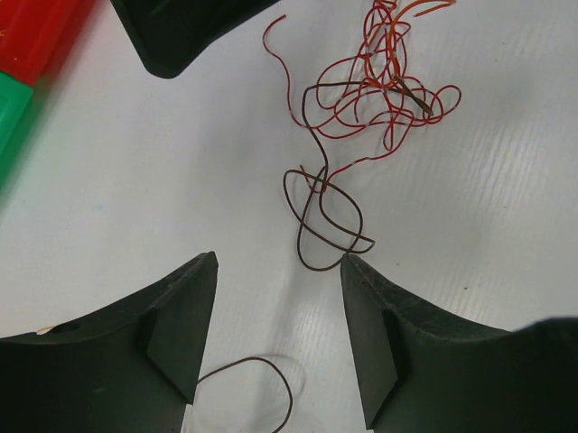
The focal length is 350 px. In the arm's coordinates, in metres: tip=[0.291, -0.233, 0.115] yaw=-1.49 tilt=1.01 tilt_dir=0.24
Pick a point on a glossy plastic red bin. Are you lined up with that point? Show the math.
Glossy plastic red bin: at (32, 24)
Spot straight below the gripper: (319, 258)
Gap right in the picture ≈ -0.206 m
Gap up in the picture ≈ 0.175 m
Picture right, in the arm's axes = (cos(yaw), sin(yaw)) = (cos(-1.49), sin(-1.49)) = (0.081, -0.997)
Picture up, in the arm's axes = (-sin(yaw), cos(yaw)) = (0.997, 0.081)
Move = gap right × picture right + gap up × picture up = -0.206 × (0.081, -0.997) + 0.175 × (0.997, 0.081) = (0.158, 0.220) m
Target = tip + move = (0.291, -0.233) + (0.158, 0.220) = (0.449, -0.013) m
Length of the move = √(0.158² + 0.220²) = 0.271 m
Lined up (within 0.02 m)? 0.271 ≥ 0.02, so no
